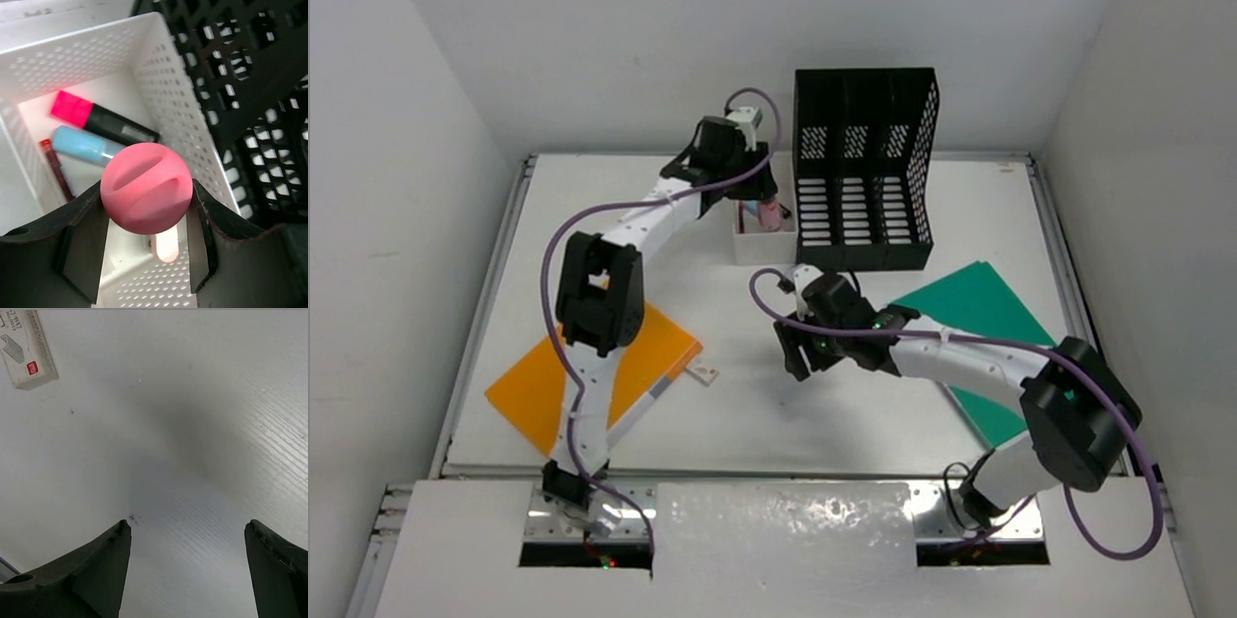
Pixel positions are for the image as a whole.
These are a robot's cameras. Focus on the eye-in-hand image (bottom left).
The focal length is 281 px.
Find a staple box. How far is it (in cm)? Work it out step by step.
Position in the image: (22, 348)
Edges: (1, 355), (44, 338)
Span in the image = sqrt((44 - 1)^2 + (355 - 338)^2) = 46 px
Real span ≈ 3.3 cm
Depth = focal length * real span / span in the image = 281 * 3.3 / 46 = 20.2 cm
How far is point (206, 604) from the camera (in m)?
0.236
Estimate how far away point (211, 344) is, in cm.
19.6
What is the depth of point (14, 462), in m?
0.237
